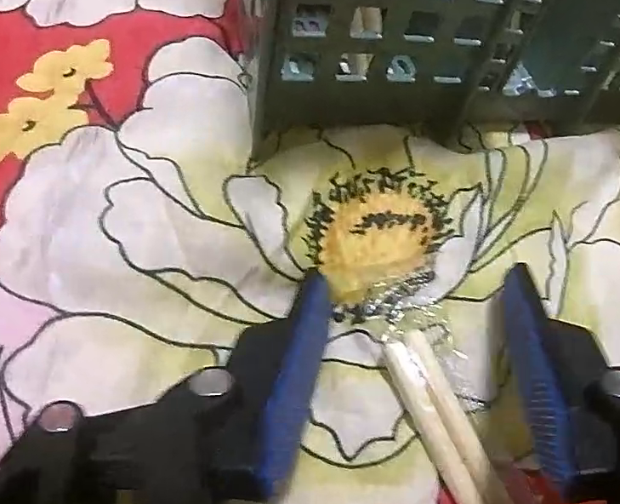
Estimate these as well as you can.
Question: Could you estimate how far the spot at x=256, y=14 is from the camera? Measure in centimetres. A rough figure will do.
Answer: 12 cm.

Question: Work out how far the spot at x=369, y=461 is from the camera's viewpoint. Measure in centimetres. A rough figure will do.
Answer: 10 cm.

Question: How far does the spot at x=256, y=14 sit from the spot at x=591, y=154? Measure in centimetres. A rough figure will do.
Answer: 12 cm.

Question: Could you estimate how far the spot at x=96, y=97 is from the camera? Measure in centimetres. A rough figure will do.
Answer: 13 cm.

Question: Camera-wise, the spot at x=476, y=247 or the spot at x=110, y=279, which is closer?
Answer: The spot at x=110, y=279.

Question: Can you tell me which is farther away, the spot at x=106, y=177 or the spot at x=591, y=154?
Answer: The spot at x=591, y=154.

